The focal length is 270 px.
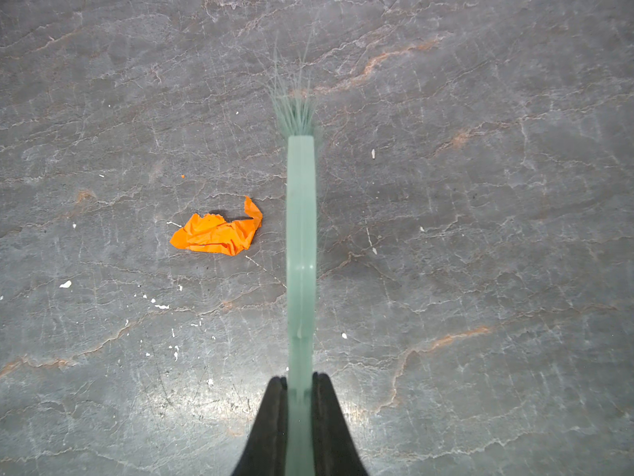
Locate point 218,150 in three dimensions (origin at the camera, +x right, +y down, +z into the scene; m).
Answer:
(-0.100, -0.082, 0.261)

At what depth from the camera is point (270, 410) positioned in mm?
74

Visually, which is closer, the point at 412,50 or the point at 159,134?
the point at 159,134

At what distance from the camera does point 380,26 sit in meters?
0.285

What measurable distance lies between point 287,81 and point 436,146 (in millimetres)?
163

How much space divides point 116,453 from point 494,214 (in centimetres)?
39.7

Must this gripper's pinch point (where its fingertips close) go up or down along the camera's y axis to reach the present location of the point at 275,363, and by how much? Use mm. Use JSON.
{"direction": "down", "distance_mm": 55}

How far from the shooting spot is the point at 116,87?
0.875ft

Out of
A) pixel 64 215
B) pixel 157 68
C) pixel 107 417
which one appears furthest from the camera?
pixel 157 68

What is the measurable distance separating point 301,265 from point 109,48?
354 mm

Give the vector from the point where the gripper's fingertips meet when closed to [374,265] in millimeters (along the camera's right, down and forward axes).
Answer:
(60, -26, 157)

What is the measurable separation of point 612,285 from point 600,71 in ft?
0.642

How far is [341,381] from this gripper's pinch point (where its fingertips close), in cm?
16.0

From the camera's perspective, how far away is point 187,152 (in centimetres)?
26.0

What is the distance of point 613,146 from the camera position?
27.3 centimetres

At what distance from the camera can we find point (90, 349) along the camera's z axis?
0.761ft

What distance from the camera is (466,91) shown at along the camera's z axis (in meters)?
0.277

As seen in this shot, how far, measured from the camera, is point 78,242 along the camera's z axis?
0.245 m

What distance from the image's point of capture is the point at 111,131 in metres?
0.260

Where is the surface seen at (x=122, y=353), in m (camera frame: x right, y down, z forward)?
(-0.180, 0.100, 0.233)

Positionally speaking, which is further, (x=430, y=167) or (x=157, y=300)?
(x=430, y=167)

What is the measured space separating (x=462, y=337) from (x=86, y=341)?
343 millimetres

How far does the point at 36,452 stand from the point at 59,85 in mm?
339

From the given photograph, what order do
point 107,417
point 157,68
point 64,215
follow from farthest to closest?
point 157,68 → point 64,215 → point 107,417

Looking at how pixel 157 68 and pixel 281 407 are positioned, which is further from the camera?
pixel 157 68

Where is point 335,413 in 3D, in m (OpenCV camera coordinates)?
(0.005, 0.045, 0.074)

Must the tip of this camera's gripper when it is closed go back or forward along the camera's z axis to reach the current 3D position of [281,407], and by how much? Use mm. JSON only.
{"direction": "back", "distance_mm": 19}
